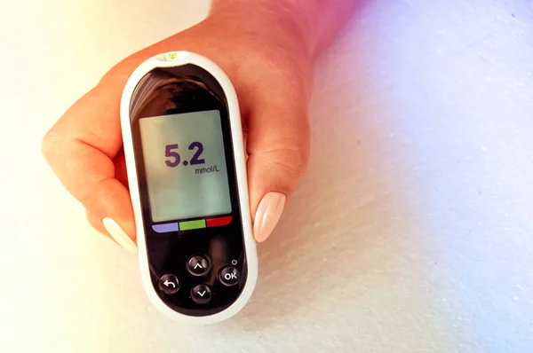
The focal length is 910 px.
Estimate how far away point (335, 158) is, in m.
0.398
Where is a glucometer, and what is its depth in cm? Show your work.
Location: (189, 187)
Endpoints: (171, 54), (205, 323)
Size in the image = sqrt((205 - 171)^2 + (323 - 54)^2) = 271 px
Actual size ≈ 10.0 cm
Depth = focal length * actual size / size in the image = 910 * 10.0 / 271 = 33.6 cm
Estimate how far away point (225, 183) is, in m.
0.336
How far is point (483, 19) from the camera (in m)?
0.417
